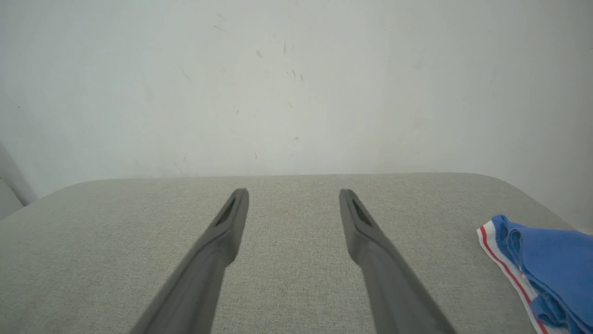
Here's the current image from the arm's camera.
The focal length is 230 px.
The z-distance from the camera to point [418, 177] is 44.4 cm.
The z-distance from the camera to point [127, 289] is 25.6 cm.
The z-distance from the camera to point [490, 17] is 44.3 cm.
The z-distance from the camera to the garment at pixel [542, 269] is 19.2 cm.
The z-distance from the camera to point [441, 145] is 57.6 cm.
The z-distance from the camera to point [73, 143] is 72.6 cm.
